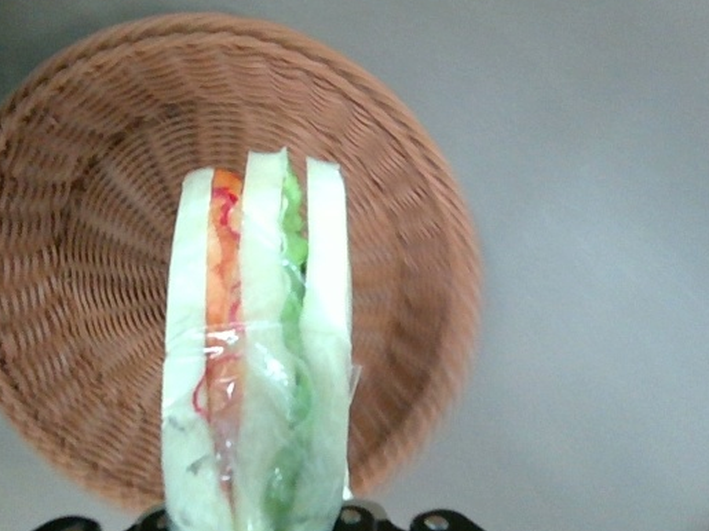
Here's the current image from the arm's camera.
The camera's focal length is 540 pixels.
[request] What's the range from the camera to the basket @ (66, 266)? I need it in millimetres.
[reply] 322 millimetres
[request] Distance from the sandwich @ (258, 348) to the basket @ (66, 266)? I need it in millimetres.
[reply] 266 millimetres
[request] Is the camera closer to pixel (708, 355) than to the sandwich @ (258, 348)? True or false?
[reply] false
